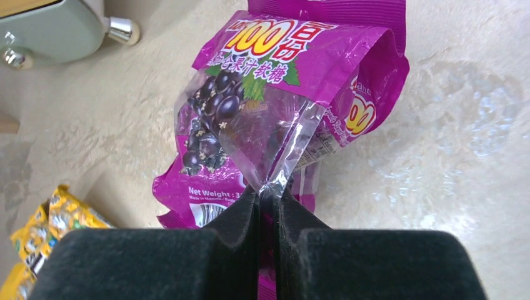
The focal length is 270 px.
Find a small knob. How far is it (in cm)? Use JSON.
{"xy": [17, 59], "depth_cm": 23.6}
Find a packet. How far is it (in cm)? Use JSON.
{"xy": [17, 287], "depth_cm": 29.1}
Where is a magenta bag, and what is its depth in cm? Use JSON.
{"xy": [295, 87], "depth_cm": 11.4}
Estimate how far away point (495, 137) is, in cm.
18.7
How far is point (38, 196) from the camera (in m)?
0.312
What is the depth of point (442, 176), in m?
0.196
